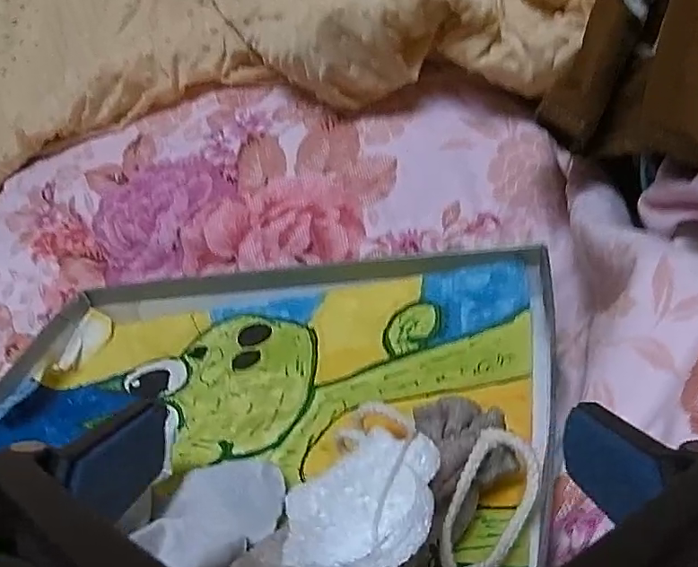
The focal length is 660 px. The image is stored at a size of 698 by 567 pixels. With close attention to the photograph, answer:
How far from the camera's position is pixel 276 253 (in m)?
0.48

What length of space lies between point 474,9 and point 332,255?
203mm

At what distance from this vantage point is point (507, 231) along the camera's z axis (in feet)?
1.47

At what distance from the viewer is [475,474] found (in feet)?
0.81

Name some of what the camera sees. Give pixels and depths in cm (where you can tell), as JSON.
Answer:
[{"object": "white drawstring pouch", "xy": [370, 508], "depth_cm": 20.0}, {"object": "beige pouch", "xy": [467, 437], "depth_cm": 26.0}, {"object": "pouch cord", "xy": [492, 495]}]

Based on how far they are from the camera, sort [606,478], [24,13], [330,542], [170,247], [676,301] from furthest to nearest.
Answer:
[24,13], [170,247], [676,301], [330,542], [606,478]

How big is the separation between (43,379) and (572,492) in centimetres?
37.1

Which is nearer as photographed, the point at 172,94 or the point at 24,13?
the point at 172,94

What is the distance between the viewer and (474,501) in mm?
252

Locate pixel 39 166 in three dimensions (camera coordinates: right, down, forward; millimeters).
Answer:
(-311, -113, 607)

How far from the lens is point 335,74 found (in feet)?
1.55

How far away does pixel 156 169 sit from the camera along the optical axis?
0.55m

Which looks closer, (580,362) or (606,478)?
(606,478)

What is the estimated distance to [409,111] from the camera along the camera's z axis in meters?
0.51

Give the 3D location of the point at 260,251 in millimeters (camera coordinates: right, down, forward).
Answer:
(-65, -23, 486)

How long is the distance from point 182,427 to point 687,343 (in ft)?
0.92

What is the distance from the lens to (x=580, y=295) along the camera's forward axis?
35.3 cm

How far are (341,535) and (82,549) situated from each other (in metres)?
0.14
